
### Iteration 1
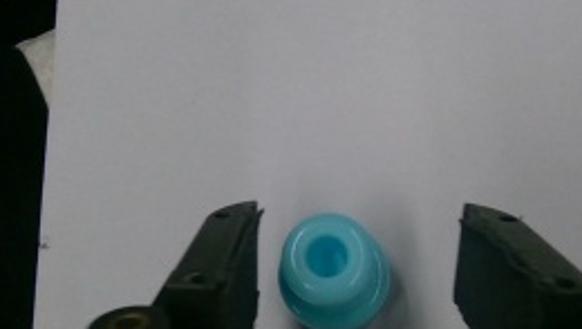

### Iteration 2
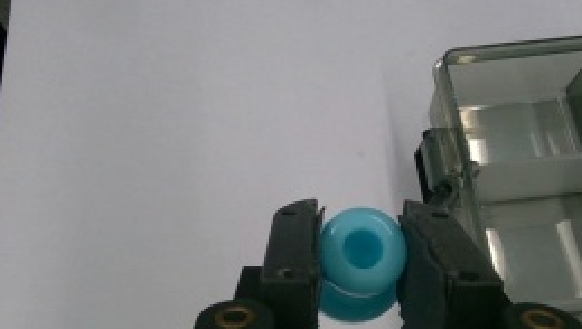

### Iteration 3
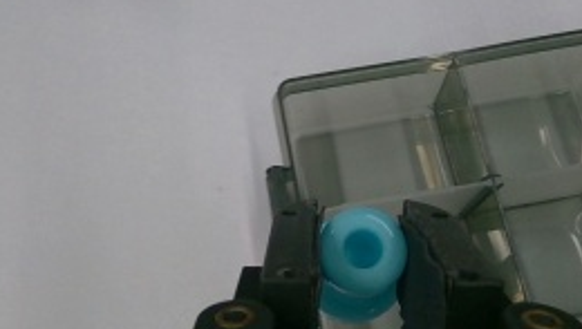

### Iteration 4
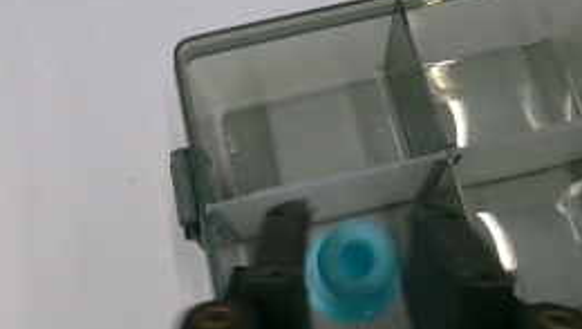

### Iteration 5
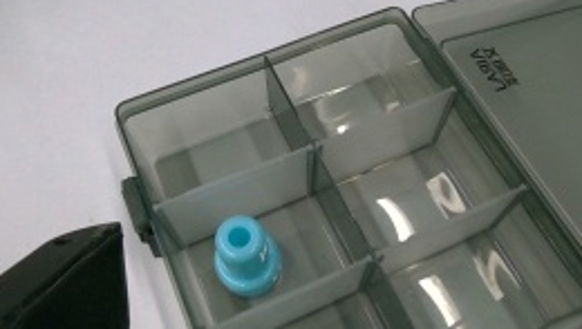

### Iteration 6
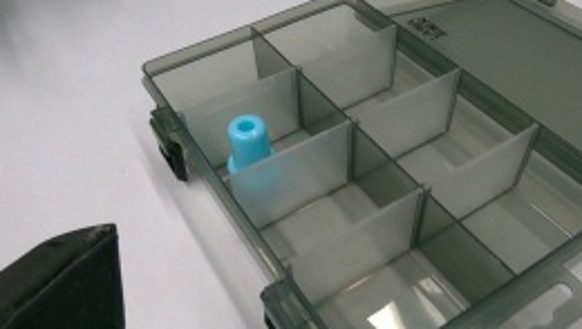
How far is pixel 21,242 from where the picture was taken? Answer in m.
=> Approximately 0.236 m.
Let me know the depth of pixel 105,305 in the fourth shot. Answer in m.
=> Approximately 0.159 m.
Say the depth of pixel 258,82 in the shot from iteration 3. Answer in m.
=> Approximately 0.221 m.
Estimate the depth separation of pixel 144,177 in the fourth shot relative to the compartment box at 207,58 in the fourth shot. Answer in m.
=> Approximately 0.030 m.
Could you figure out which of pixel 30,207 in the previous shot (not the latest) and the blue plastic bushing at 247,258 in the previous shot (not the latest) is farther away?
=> Pixel 30,207 in the previous shot (not the latest).
